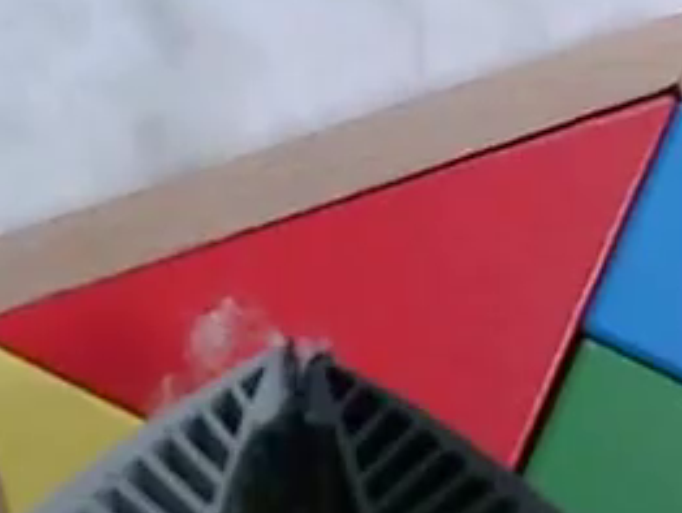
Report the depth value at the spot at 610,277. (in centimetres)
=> Roughly 14.7 cm from the viewpoint.
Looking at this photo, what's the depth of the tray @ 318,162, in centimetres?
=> About 14.7 cm.
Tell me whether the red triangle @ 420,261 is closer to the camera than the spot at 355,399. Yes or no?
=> No
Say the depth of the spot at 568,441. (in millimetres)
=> Somewhere near 143 mm.
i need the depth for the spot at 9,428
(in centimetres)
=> Somewhere near 14.0 cm.
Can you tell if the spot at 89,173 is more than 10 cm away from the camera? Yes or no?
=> Yes
